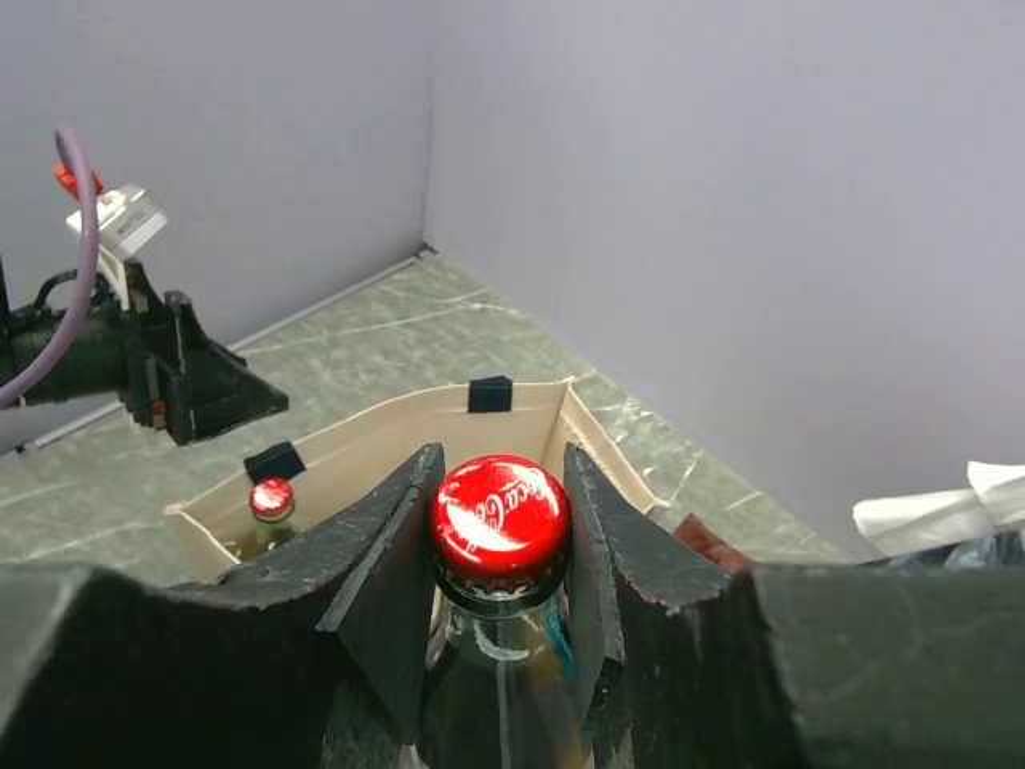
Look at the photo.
Suppose a toy car drives from the red Coca-Cola cap at [273, 497] straight to the photo's right side. Does it have to cross the middle of the photo?
(A) yes (B) no
Answer: A
If the camera panned right, would the red Coca-Cola cap at [273, 497]'s distance from the centre of the view grow?
(A) yes (B) no
Answer: A
First claim: the red-capped bottle at [514, 551] is not nearer the camera than the red Coca-Cola cap at [273, 497]. Second claim: the red Coca-Cola cap at [273, 497] is not nearer the camera than the red-capped bottle at [514, 551]. Which is accurate, the first claim or the second claim?
(A) the second claim (B) the first claim
Answer: A
